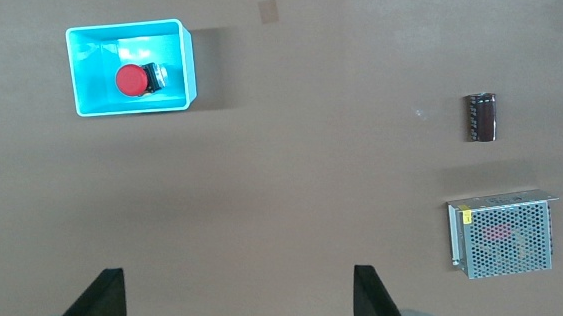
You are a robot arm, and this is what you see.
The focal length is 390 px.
| the red button at pixel 130,75 lateral offset from jaws | left by 15.2 cm |
| the red button at pixel 130,75 forward distance from tips along the gripper's axis | 30.8 cm |
| the red button at pixel 130,75 offset above or below gripper aim (wrist camera) | up by 10.0 cm |
